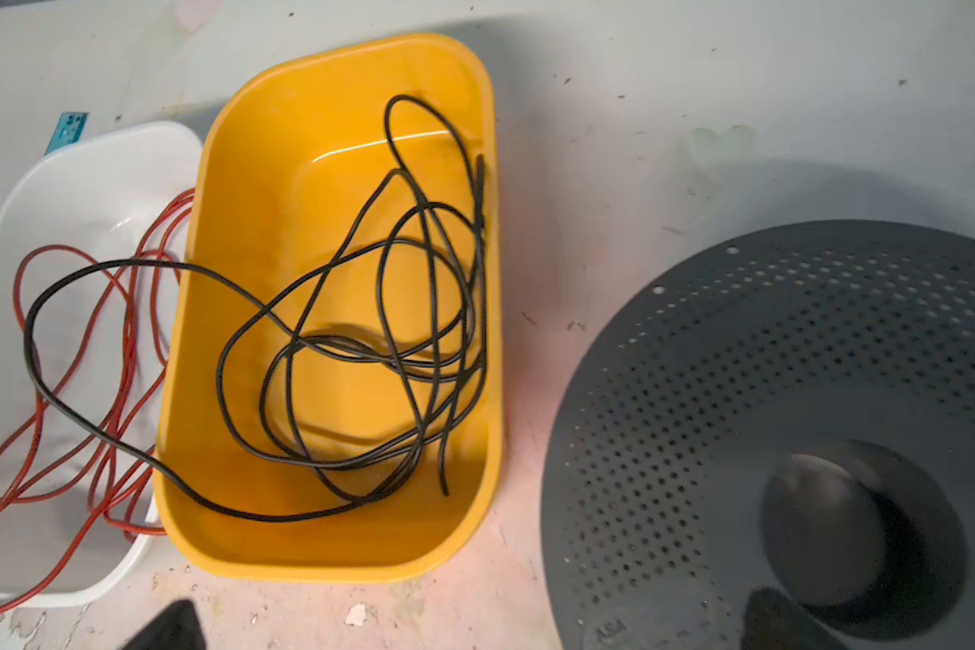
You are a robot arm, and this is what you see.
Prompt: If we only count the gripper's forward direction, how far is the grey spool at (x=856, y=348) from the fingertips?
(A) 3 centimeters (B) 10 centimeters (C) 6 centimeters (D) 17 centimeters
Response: B

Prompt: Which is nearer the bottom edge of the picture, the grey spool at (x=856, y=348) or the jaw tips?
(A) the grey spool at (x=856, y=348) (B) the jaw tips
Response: B

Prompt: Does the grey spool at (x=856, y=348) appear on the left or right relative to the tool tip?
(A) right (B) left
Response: A

